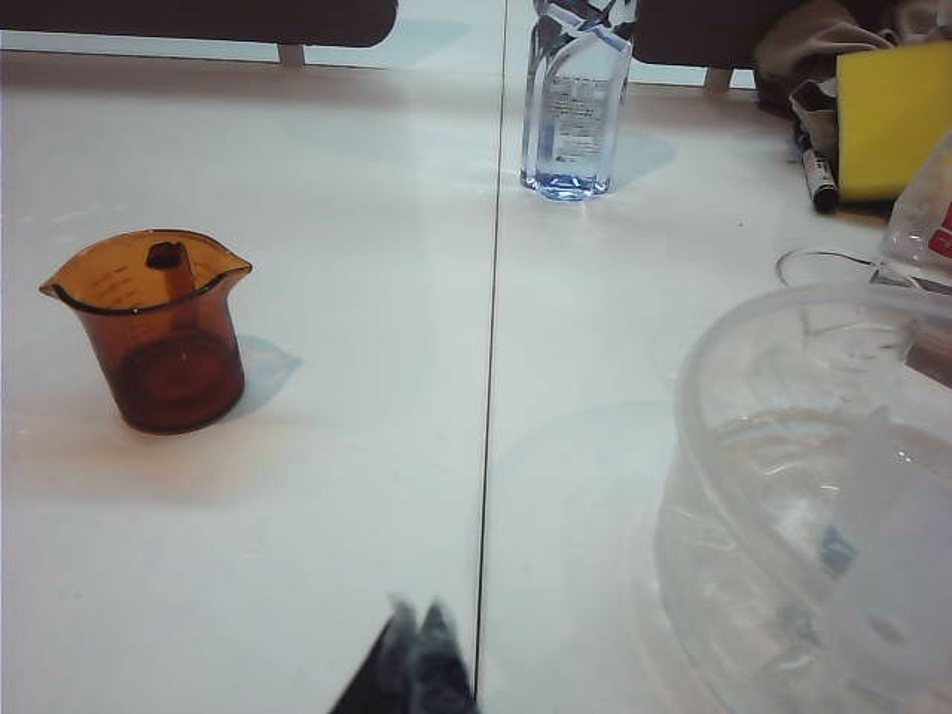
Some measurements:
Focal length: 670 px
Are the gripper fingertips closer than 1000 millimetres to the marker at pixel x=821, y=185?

yes

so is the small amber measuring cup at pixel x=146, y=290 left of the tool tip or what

yes

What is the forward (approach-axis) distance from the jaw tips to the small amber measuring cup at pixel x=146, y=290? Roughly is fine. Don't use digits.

one hundred seventy-eight millimetres

